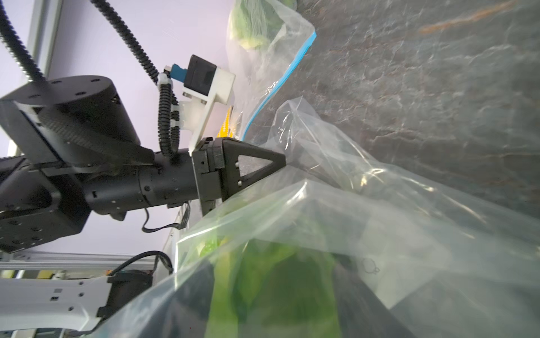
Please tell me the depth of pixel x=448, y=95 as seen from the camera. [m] ~0.134 m.
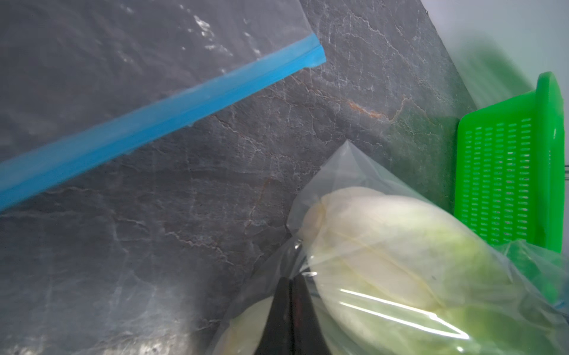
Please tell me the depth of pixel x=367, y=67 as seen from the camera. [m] ~0.207 m.
